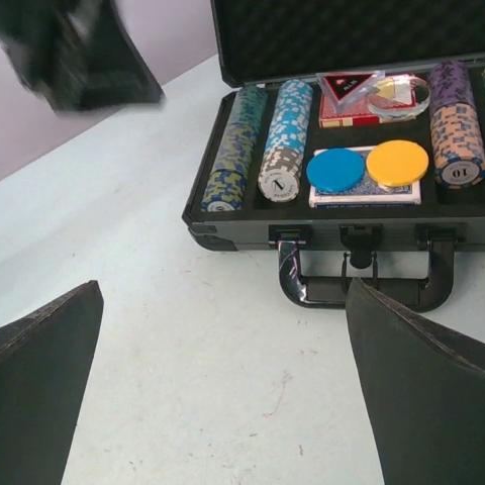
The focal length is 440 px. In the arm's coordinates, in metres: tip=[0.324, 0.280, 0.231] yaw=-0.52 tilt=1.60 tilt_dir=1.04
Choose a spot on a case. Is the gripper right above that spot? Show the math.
Case: pixel (284, 39)
Where the gripper would land: (308, 457)
Offset right in the picture: about 0.040 m (measured parallel to the ground, though from here the point appears left of the landing spot)
Offset up in the picture: about 0.418 m
Picture right, in the arm's axes = (cos(yaw), sin(yaw)) = (cos(-0.52), sin(-0.52)) = (0.868, -0.497)
Picture up, in the arm's axes = (-sin(yaw), cos(yaw)) = (0.497, 0.868)
Move = offset right * picture right + offset up * picture up = 0.040 * (0.868, -0.497) + 0.418 * (0.497, 0.868) = (0.242, 0.343) m
Target = tip + move = (0.324, 0.280) + (0.242, 0.343) = (0.566, 0.623) m
Length of the move = sqrt(0.242^2 + 0.343^2) = 0.420 m
Lined up (within 0.02 m)? 0.420 >= 0.02, so no
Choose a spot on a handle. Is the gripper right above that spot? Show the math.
Handle: pixel (313, 292)
Where the gripper would land: (308, 457)
Offset right in the picture: about 0.022 m
Offset up in the picture: about 0.122 m
Picture right, in the arm's axes = (cos(yaw), sin(yaw)) = (cos(-0.52), sin(-0.52)) = (0.868, -0.497)
Picture up, in the arm's axes = (-sin(yaw), cos(yaw)) = (0.497, 0.868)
Move = offset right * picture right + offset up * picture up = 0.022 * (0.868, -0.497) + 0.122 * (0.497, 0.868) = (0.080, 0.095) m
Target = tip + move = (0.324, 0.280) + (0.080, 0.095) = (0.404, 0.375) m
Length of the move = sqrt(0.080^2 + 0.095^2) = 0.124 m
Lined up (within 0.02 m)? 0.124 >= 0.02, so no
